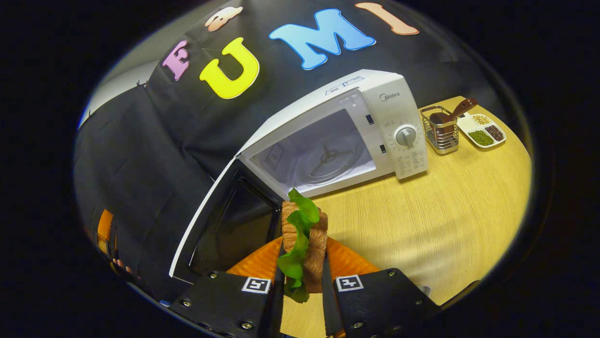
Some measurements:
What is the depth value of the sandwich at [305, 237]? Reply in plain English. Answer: Estimated at 106mm.
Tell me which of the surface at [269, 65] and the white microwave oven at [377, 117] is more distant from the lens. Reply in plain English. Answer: The surface at [269, 65], I'd say.
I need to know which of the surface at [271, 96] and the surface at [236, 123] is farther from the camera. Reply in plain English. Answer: The surface at [236, 123] is deeper.
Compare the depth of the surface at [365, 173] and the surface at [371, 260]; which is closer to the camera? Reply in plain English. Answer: The surface at [371, 260], it seems.
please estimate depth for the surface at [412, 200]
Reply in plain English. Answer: Approximately 247mm.
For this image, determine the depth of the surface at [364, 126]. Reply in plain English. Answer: About 252mm.
